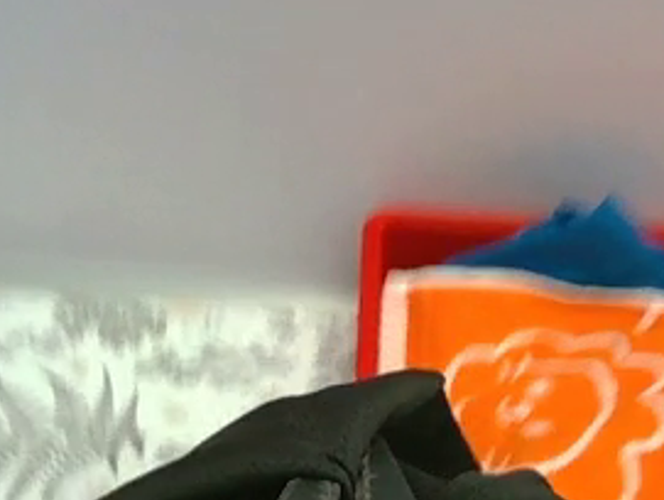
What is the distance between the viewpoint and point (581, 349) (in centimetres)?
56.8

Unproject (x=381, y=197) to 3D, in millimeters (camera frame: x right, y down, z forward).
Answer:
(32, -33, 635)

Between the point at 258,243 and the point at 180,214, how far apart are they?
0.190ft

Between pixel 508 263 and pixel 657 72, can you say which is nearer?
pixel 657 72

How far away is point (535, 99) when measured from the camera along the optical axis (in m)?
0.566

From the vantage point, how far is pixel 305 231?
0.664 m

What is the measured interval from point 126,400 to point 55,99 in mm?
195

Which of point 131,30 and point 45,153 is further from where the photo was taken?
point 45,153

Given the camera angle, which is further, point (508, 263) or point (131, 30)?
point (508, 263)

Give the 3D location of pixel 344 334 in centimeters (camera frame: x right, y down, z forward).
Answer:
(0.9, 5.9, 66.7)

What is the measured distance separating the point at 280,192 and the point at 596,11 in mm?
228

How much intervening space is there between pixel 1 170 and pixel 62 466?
0.198 metres

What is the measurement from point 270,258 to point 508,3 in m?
0.256

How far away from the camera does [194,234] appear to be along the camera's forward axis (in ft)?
2.211

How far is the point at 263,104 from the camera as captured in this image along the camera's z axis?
22.97 inches

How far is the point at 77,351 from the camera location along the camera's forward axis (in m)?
0.652

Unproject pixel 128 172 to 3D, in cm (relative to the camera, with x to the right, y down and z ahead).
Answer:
(-13.1, -4.9, 63.4)

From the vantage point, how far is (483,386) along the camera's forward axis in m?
0.570

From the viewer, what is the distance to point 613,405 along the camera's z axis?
0.516 meters

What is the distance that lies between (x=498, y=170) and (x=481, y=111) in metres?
0.049

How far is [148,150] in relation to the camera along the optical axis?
619mm
